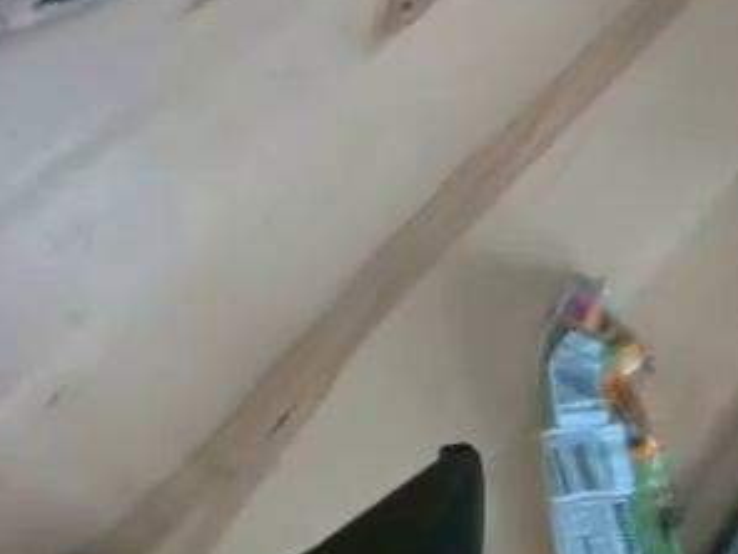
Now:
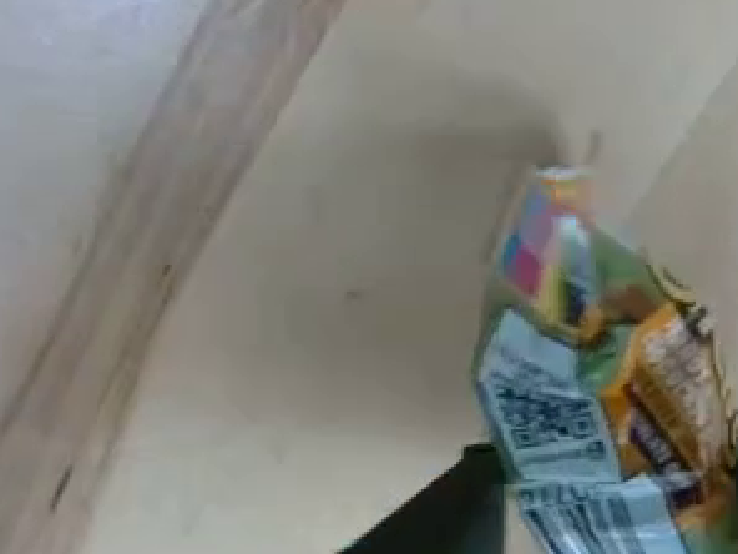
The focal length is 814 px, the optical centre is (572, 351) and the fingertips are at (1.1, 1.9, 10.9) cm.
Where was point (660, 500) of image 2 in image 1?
[624, 442]
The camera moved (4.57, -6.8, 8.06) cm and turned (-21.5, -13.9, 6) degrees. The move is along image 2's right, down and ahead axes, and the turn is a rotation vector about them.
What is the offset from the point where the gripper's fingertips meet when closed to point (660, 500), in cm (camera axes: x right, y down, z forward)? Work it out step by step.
In image 1: (624, 442)
Lens distortion: small
With the camera's turn undone = (624, 442) rotated by (21.5, 13.9, -6) degrees = (830, 109)
Shift in y = 109 - 500 = -391 px
Pixels from centre = 109 - 351 = -242 px
Depth = (focal length × move down - pixels from centre × move ahead) / shift = (814 × (-6.8) - (-242) × 8.06) / (-391) = (-5535.2 - (-1950.52)) / (-391) = -3584.68 / (-391) = 9.2 cm
Right of the camera = (x - centre x) × depth / focal length = (660 - 572) × 9.2 / 814 = 1.0 cm
Down from the camera = (y - centre y) × depth / focal length = (500 - 351) × 9.2 / 814 = 1.7 cm
Offset = (right, down, depth) - fingertips = (1.0, 1.7, 9.2) - (1.1, 1.9, 10.9) = (-0.1, -0.2, -1.7) cm
Between the fingers? yes
